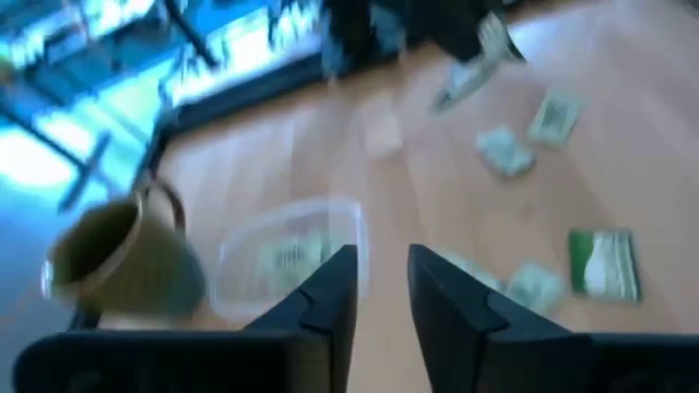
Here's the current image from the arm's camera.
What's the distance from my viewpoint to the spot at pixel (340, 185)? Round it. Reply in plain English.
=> The z-distance from the camera to the spot at pixel (340, 185) is 0.40 m.
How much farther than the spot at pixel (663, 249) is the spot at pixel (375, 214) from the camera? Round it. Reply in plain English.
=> The spot at pixel (375, 214) is more remote from the camera than the spot at pixel (663, 249) by 0.11 m.
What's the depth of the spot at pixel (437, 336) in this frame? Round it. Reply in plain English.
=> The camera is separated from the spot at pixel (437, 336) by 0.09 m.
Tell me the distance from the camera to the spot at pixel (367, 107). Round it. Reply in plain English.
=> The spot at pixel (367, 107) lies at roughly 0.47 m from the camera.
